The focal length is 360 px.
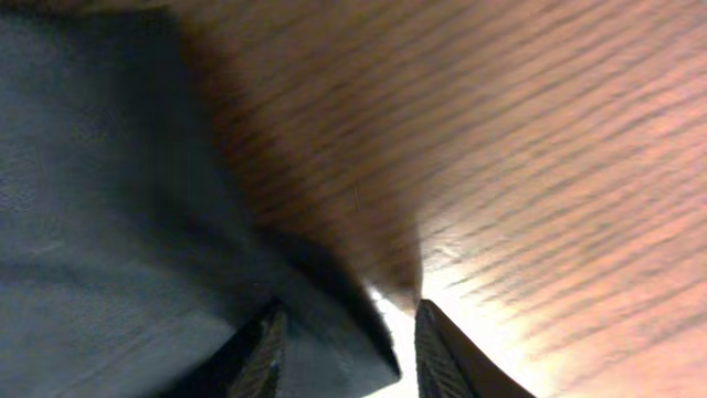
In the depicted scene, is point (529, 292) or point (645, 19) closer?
point (645, 19)

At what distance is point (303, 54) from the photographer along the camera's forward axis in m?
0.078

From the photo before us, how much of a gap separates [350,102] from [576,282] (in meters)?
0.080

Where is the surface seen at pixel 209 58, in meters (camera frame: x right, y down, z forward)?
(-0.030, -0.030, 0.077)

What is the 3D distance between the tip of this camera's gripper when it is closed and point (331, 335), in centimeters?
0.7

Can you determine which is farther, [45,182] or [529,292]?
[529,292]

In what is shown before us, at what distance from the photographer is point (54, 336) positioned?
0.093m

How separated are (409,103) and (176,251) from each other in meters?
0.066

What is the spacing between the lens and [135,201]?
0.083m

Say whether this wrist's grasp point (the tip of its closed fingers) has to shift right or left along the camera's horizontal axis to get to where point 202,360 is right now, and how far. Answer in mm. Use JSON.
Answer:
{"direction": "left", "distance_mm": 41}

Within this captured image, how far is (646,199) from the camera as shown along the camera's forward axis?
93mm

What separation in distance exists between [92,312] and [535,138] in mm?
120

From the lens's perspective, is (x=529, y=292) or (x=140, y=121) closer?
(x=140, y=121)

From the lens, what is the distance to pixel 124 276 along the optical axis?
0.291ft

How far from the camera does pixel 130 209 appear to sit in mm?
83

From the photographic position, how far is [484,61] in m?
0.080

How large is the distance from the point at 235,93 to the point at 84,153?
0.118 feet

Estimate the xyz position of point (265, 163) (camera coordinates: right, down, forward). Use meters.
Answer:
(-0.020, -0.008, 0.085)

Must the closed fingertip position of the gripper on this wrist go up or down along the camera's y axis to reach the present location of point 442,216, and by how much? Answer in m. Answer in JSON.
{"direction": "up", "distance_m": 0.030}

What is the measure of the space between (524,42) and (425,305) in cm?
6.5

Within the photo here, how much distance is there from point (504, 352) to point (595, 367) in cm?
3.2

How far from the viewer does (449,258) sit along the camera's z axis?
0.313ft

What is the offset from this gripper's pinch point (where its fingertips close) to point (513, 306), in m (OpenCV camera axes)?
(0.047, -0.004, 0.007)

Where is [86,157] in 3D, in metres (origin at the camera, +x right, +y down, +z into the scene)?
(-0.059, -0.009, 0.079)

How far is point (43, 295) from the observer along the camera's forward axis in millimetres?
89
